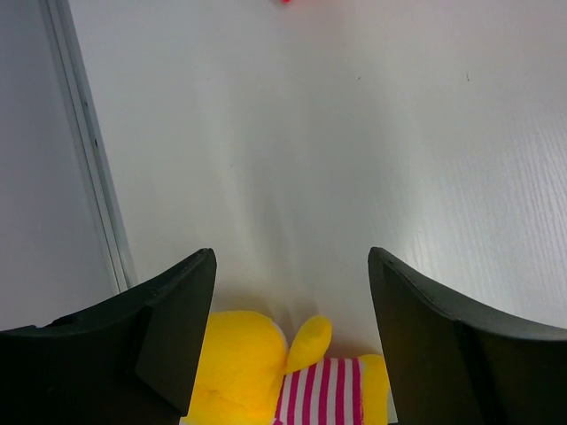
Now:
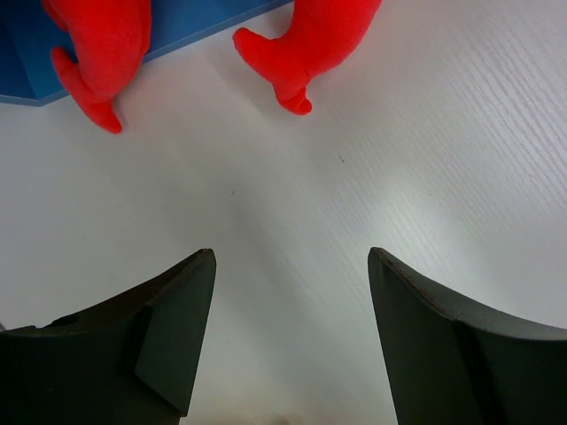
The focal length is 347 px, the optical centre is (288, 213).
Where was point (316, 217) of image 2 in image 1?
[426, 126]
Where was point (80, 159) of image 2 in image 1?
[238, 15]
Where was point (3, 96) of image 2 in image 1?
out of view
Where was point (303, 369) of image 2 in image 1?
[355, 265]
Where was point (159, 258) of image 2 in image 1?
[268, 121]
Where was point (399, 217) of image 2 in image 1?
[501, 149]
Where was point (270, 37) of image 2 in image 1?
out of view
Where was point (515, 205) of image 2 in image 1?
out of view
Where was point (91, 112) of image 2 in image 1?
out of view
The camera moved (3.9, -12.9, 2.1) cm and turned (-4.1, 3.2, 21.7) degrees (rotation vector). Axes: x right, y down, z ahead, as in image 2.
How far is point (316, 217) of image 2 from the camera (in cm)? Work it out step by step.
In image 1: (426, 126)
Lens distortion: small
With the camera's turn undone = (426, 126) rotated by (4.1, -3.2, -21.7) degrees = (361, 59)
Shift in y = 59 - 217 = -158 px
Pixels from centre = 59 - 213 = -154 px
Depth = (focal length * move down - pixels from centre * move ahead) / shift = (347 * (-12.9) - (-154) * 2.1) / (-158) = (-4476.3 - (-323.4)) / (-158) = -4152.9 / (-158) = 26.3 cm
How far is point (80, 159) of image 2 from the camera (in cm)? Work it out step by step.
In image 1: (238, 15)
Lens distortion: small
With the camera's turn undone = (238, 15) rotated by (4.1, -3.2, -21.7) degrees = (137, 17)
Shift in y = 17 - 159 = -142 px
Pixels from centre = 17 - 213 = -196 px
Depth = (focal length * move down - pixels from centre * move ahead) / shift = (347 * (-12.9) - (-196) * 2.1) / (-142) = (-4476.3 - (-411.6)) / (-142) = -4064.7 / (-142) = 28.6 cm
